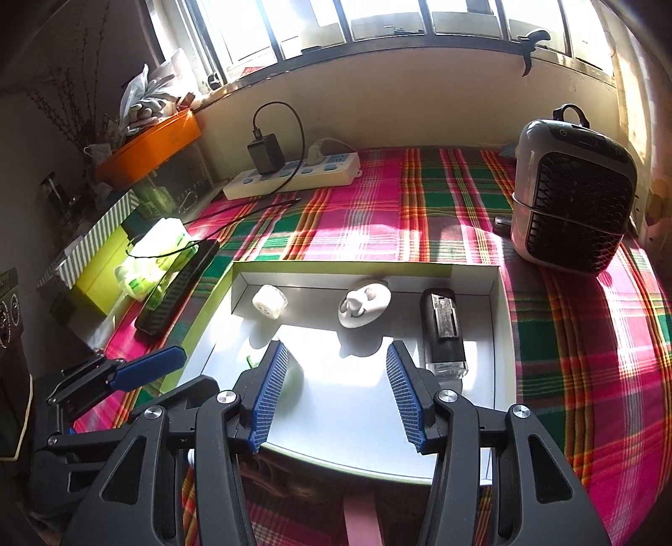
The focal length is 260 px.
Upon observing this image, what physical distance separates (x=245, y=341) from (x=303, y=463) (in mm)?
131

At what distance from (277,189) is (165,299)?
244mm

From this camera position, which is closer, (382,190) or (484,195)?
(484,195)

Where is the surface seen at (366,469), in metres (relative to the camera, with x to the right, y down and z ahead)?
(0.020, 0.117, 0.129)

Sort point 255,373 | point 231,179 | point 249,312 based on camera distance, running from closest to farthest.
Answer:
point 255,373, point 249,312, point 231,179

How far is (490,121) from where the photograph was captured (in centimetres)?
33.0

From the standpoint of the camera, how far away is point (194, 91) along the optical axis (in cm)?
38.6

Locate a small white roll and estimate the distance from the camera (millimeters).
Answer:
[269,300], 212 millimeters

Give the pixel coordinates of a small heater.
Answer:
(576,197)

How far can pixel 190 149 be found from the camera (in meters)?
0.461

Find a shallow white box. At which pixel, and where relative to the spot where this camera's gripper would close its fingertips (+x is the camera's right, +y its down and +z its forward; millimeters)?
(501,335), offset (112, 0, 16)

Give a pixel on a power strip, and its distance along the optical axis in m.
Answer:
[294, 175], 0.380 m

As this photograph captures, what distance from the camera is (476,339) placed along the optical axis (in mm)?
166

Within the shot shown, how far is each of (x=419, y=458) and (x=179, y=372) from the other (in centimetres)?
19.4

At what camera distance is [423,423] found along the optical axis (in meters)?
0.069

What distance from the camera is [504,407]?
11.3 centimetres

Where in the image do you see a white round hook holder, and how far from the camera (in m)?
(364, 305), 0.186 m

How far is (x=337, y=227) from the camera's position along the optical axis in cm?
29.9

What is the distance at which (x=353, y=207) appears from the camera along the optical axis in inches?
12.78

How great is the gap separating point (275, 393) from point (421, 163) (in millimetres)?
402

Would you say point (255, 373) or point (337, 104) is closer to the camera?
point (255, 373)

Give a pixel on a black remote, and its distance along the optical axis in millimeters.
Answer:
(179, 289), 289 millimeters

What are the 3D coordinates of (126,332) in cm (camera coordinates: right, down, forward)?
(-30.5, 7.4, 28.3)
